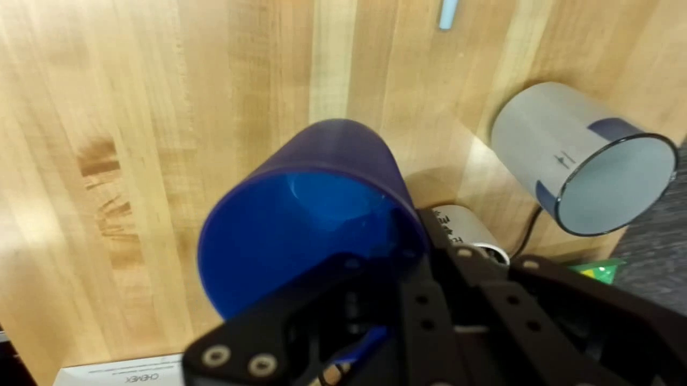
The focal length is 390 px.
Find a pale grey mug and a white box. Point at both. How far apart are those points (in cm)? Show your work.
Pale grey mug: pixel (564, 139), depth ≈ 23.7 cm
White box: pixel (124, 369), depth ≈ 40.7 cm
Gap in the image plane ≈ 41.9 cm
Depth gap = 40.7 - 23.7 = 17.0 cm
Straight-line distance = √(gap in the image plane² + depth gap²) = √(41.9² + 17.0²) = 45.2 cm
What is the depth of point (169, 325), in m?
0.39
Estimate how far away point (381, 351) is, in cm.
8.8
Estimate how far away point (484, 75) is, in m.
0.28
